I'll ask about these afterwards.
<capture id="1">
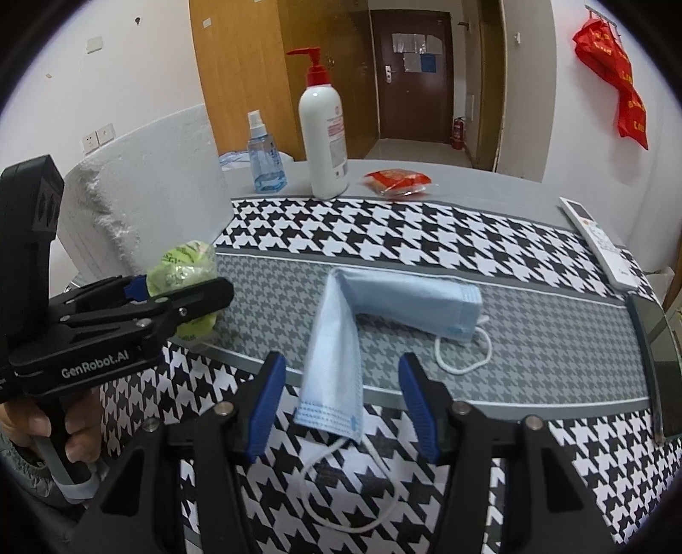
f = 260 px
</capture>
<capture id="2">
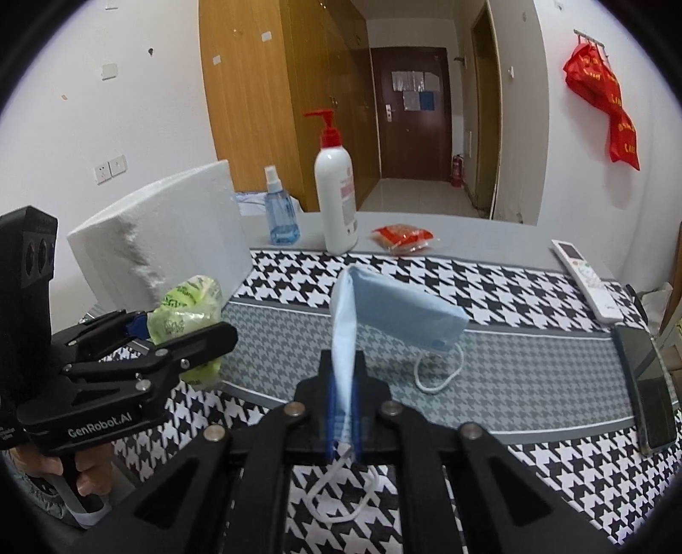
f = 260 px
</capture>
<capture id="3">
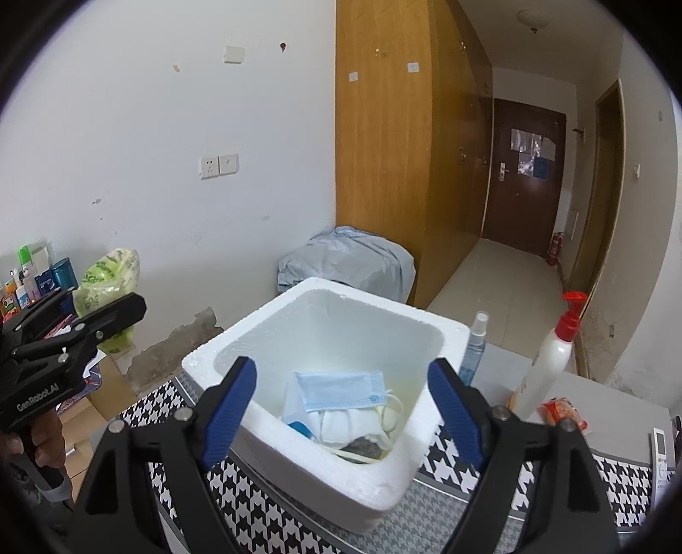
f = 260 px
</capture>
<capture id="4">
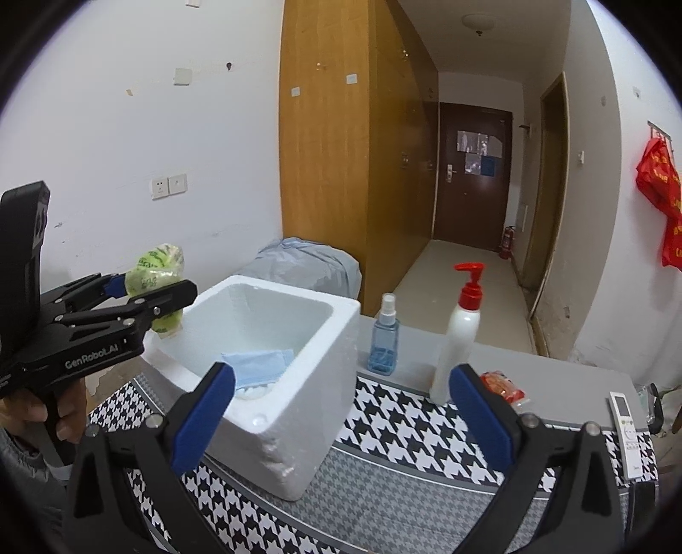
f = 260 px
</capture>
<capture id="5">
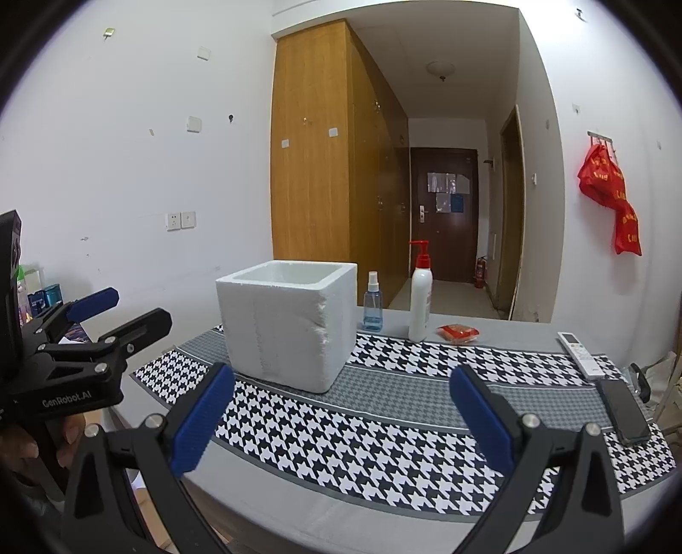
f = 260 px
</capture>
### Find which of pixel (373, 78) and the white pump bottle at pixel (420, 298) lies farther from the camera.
I'd go with pixel (373, 78).

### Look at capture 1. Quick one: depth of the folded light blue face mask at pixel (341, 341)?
13.2 centimeters or so.

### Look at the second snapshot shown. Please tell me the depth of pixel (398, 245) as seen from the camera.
Around 33.4 centimeters.

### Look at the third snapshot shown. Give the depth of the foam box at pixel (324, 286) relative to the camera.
Close to 27.2 centimeters.

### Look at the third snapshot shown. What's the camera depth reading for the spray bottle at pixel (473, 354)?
30.0 centimeters, roughly.

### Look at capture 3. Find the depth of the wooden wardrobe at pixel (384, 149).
122.8 centimeters.

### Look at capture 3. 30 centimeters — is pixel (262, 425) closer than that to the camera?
yes

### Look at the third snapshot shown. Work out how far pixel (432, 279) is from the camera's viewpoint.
It's about 172.4 centimeters away.

